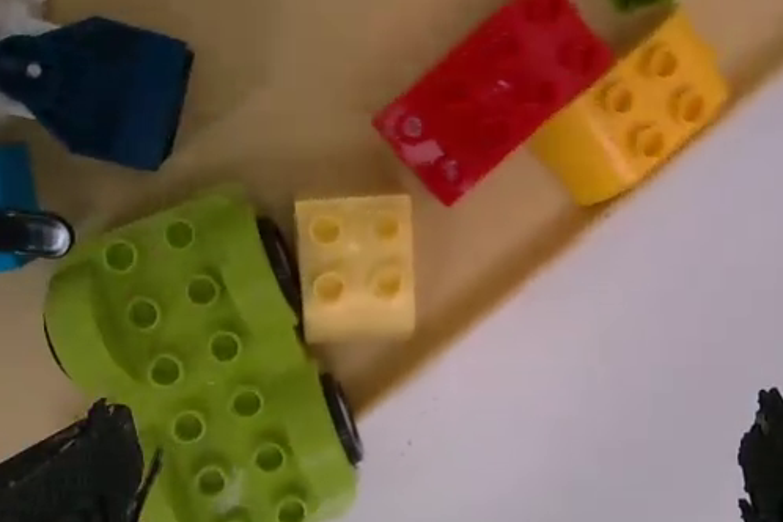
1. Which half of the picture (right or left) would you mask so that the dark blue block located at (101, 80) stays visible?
Right
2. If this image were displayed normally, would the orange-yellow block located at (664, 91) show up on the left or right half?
Right
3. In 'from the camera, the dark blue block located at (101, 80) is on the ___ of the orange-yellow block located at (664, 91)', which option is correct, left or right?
Left
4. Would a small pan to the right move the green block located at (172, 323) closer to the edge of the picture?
Yes
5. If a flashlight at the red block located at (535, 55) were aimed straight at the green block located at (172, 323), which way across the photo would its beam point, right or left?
Left
